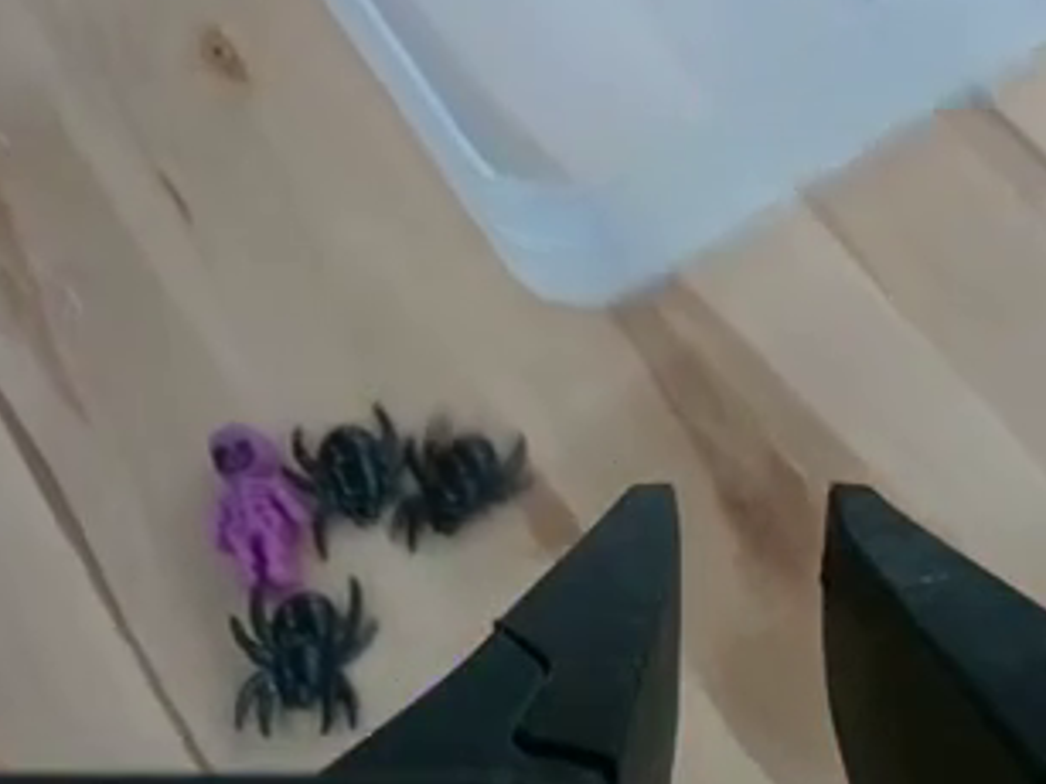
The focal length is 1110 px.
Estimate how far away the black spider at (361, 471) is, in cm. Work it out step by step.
Physical size ≈ 2.1 cm
Opposite edges: (306, 494), (401, 456)
Size in pixels = √((401 - 306)² + (494 - 456)²) = 102 px
Distance from the camera = focal length · physical size / size in pixels = 1110 · 2.1 / 102 = 22.9 cm
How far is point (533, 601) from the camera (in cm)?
7.9
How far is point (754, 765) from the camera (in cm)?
21.6
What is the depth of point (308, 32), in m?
0.277
